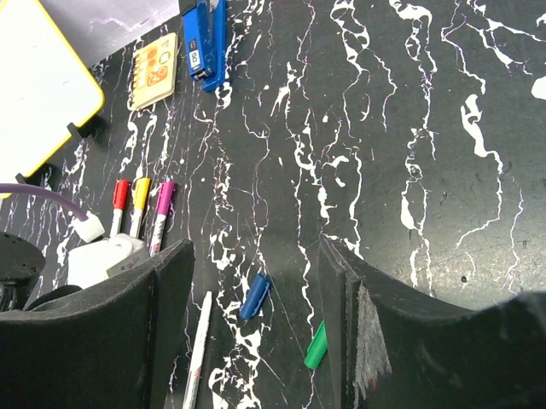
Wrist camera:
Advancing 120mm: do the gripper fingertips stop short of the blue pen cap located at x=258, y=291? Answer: no
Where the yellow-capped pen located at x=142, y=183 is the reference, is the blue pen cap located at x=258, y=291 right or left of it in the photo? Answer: right
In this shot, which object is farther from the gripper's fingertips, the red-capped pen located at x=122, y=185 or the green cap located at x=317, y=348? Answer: red-capped pen
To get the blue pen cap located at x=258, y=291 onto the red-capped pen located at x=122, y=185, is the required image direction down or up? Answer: up
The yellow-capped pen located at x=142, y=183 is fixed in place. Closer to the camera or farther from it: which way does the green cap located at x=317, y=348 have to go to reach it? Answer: farther
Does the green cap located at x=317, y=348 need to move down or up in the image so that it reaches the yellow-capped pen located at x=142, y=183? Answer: up
